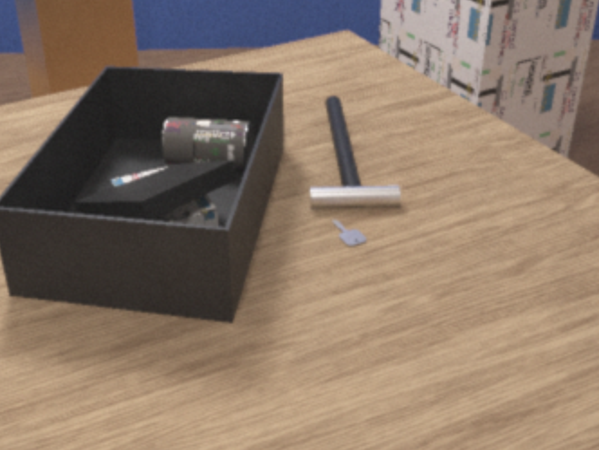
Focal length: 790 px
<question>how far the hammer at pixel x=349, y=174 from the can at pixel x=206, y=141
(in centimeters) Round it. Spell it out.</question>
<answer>nineteen centimetres</answer>
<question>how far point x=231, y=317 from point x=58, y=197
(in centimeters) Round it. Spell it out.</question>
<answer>thirty centimetres</answer>
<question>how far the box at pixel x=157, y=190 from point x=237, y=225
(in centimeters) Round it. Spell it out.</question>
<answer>thirteen centimetres</answer>
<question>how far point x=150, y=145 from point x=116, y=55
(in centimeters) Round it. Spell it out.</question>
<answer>one hundred twenty-nine centimetres</answer>
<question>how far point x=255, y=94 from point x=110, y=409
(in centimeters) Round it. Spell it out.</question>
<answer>fifty-two centimetres</answer>
